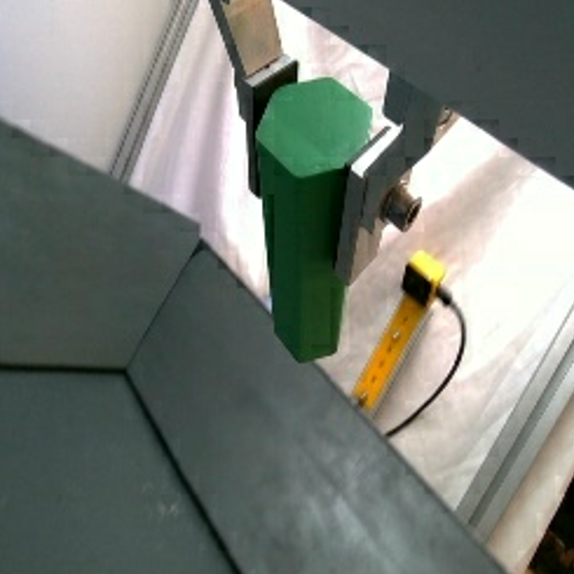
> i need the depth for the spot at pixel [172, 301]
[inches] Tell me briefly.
The estimated depth of the spot at pixel [172, 301] from the camera is 22.7 inches.
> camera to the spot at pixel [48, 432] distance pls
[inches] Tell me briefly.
From the viewpoint of this photo, the spot at pixel [48, 432] is 14.4 inches away.
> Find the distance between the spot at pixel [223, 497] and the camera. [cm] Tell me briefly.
In camera coordinates, the spot at pixel [223, 497] has a depth of 41.1 centimetres.
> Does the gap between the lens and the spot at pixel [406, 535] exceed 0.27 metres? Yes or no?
yes
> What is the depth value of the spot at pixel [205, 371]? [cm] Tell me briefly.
Seen from the camera, the spot at pixel [205, 371] lies at a depth of 50.4 centimetres.
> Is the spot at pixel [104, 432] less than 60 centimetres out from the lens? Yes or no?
yes
